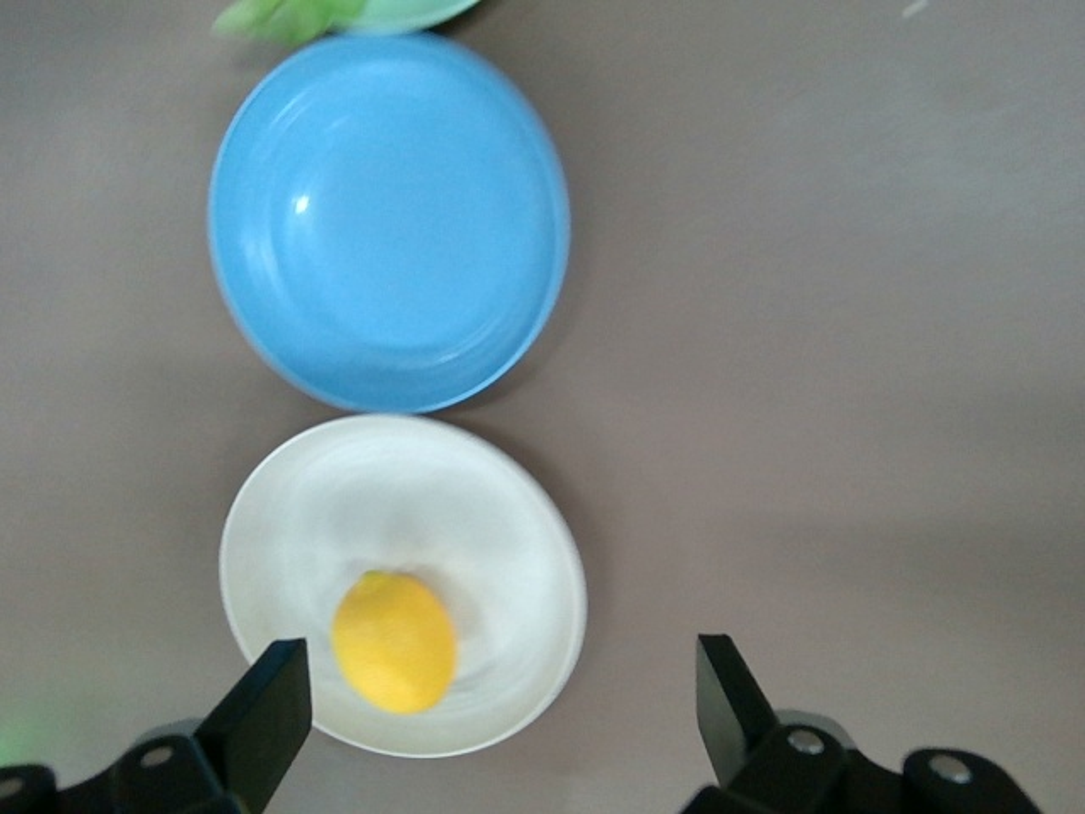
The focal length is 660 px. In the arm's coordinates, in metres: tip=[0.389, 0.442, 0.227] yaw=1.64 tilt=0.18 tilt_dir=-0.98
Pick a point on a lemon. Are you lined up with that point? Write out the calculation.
Lemon: pixel (395, 638)
Spot straight below the gripper: (584, 433)
Offset right in the image ≈ -0.101 m
Offset up in the image ≈ -0.108 m
Image right, in the arm's axes = (cos(yaw), sin(yaw)) = (cos(1.64), sin(1.64)) = (-0.069, 0.998)
Image up, in the arm's axes = (-sin(yaw), cos(yaw)) = (-0.998, -0.069)
Move = offset right × image right + offset up × image up = -0.101 × (-0.069, 0.998) + (-0.108) × (-0.998, -0.069) = (0.115, -0.093) m
New position = tip + move = (0.389, 0.442) + (0.115, -0.093) = (0.504, 0.349) m
Length of the move = √(0.115² + (-0.093)²) = 0.148 m
Lined up (within 0.02 m)? 0.148 ≥ 0.02, so no
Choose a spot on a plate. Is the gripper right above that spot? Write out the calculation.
Plate: pixel (509, 524)
Spot straight below the gripper: (584, 433)
Offset right in the image ≈ -0.044 m
Offset up in the image ≈ -0.055 m
Image right, in the arm's axes = (cos(yaw), sin(yaw)) = (cos(1.64), sin(1.64)) = (-0.069, 0.998)
Image up, in the arm's axes = (-sin(yaw), cos(yaw)) = (-0.998, -0.069)
Move = offset right × image right + offset up × image up = -0.044 × (-0.069, 0.998) + (-0.055) × (-0.998, -0.069) = (0.058, -0.040) m
New position = tip + move = (0.389, 0.442) + (0.058, -0.040) = (0.447, 0.402) m
Length of the move = √(0.058² + (-0.040)²) = 0.070 m
Lined up (within 0.02 m)? 0.070 ≥ 0.02, so no
